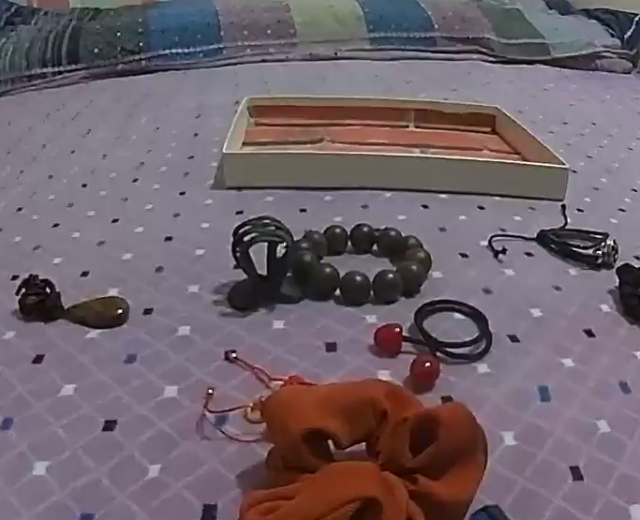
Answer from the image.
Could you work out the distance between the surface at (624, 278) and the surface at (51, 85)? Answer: It's about 47.6 in.
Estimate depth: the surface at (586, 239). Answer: It's 17.2 in away.
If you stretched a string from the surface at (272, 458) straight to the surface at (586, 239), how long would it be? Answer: Just about 13.3 in.
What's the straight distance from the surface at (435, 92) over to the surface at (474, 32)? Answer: They're about 19.2 in apart.
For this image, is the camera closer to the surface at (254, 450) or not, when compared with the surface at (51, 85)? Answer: yep
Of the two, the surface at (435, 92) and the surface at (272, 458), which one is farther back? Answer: That's the surface at (435, 92).
